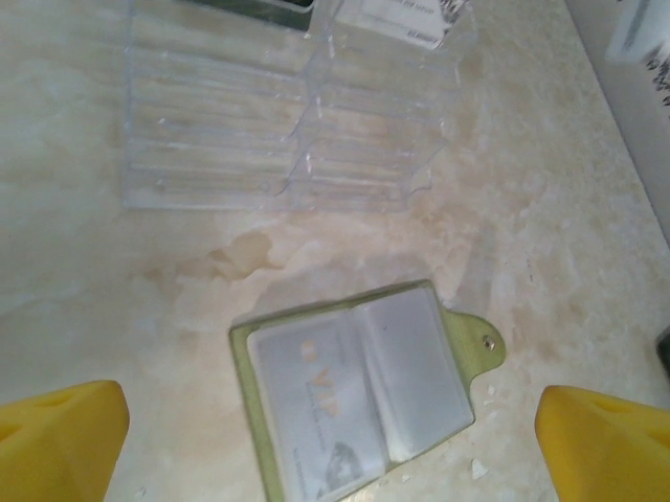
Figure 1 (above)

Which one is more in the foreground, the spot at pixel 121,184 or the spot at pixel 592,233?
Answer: spot at pixel 121,184
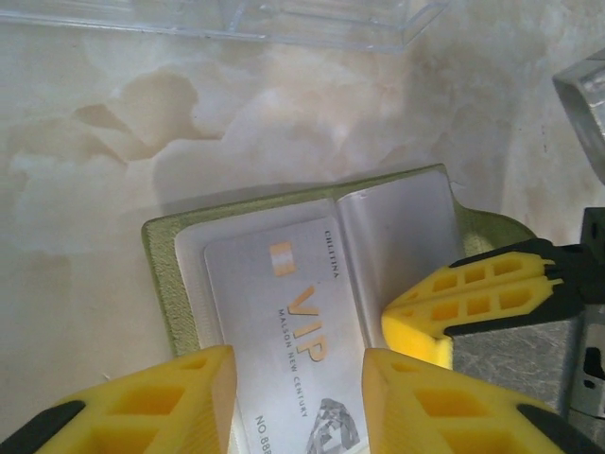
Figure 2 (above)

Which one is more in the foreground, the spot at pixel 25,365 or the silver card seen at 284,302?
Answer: spot at pixel 25,365
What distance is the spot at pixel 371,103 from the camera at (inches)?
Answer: 7.0
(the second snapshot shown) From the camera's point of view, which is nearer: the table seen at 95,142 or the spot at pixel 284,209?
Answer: table seen at 95,142
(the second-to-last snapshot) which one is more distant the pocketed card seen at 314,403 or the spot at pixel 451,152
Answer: spot at pixel 451,152
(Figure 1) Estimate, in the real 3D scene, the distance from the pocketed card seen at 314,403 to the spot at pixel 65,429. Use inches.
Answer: 6.6
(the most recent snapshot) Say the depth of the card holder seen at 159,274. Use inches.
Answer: 4.7
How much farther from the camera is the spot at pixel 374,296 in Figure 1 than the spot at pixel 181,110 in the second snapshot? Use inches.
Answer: 5.8
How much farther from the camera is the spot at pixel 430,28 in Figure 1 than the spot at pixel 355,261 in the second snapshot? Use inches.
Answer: 4.2
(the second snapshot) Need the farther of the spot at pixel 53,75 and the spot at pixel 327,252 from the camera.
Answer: spot at pixel 327,252
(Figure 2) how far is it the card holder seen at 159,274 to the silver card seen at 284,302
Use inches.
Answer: 1.7
